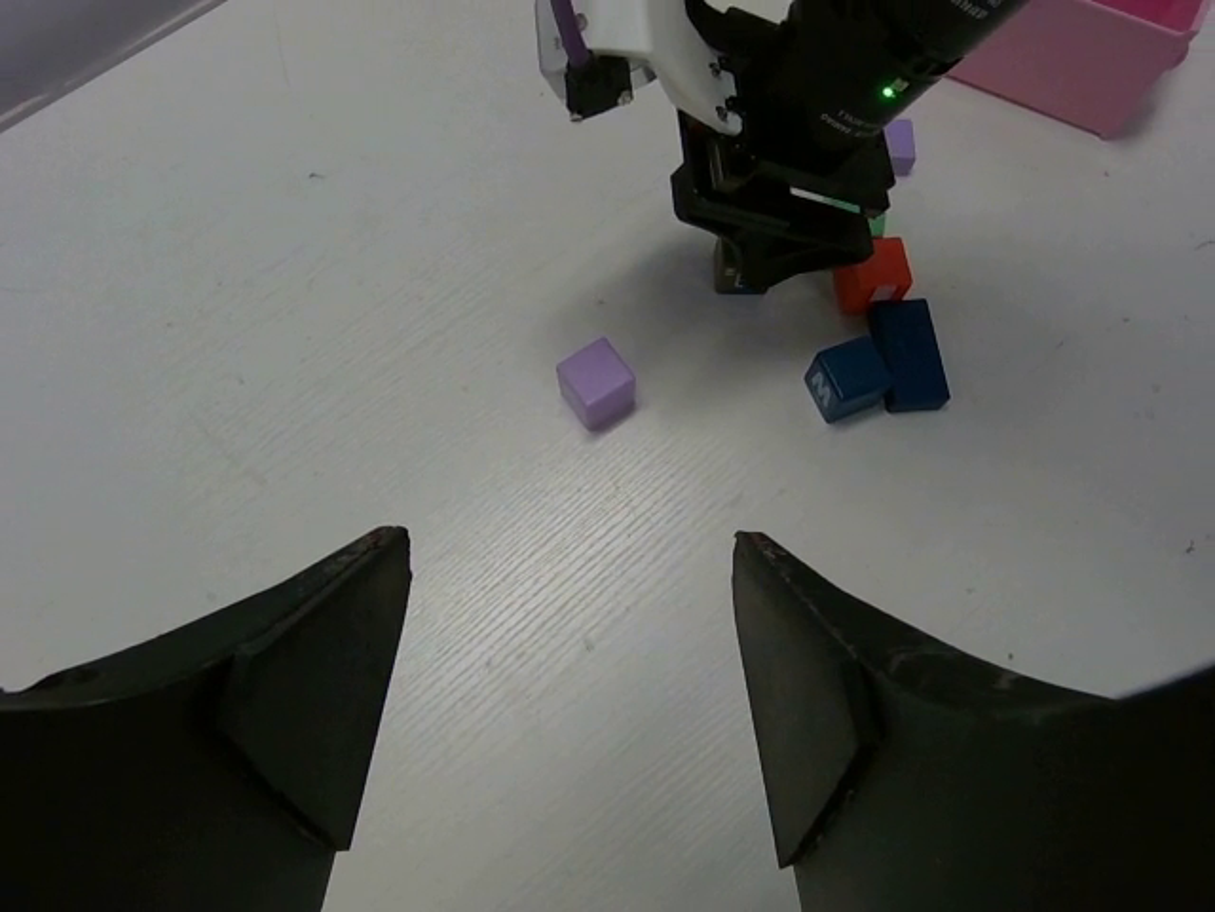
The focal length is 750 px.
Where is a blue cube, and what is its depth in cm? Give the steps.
Position in the image: (845, 379)
Opposite edges: (812, 396), (882, 361)
Size in pixels = sqrt((882 - 812)^2 + (396 - 361)^2) = 78 px
Actual size ≈ 3.8 cm
Depth = focal length * actual size / size in pixels = 750 * 3.8 / 78 = 36.5 cm
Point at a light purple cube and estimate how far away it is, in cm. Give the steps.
Position in the image: (597, 380)
Opposite edges: (577, 353), (619, 417)
Size in pixels = sqrt((619 - 577)^2 + (417 - 353)^2) = 77 px
Actual size ≈ 4.0 cm
Depth = focal length * actual size / size in pixels = 750 * 4.0 / 77 = 39.0 cm
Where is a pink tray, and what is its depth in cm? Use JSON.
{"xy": [1083, 61], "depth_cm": 41.8}
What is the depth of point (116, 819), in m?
0.063
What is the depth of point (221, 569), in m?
0.378
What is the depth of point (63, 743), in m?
0.056
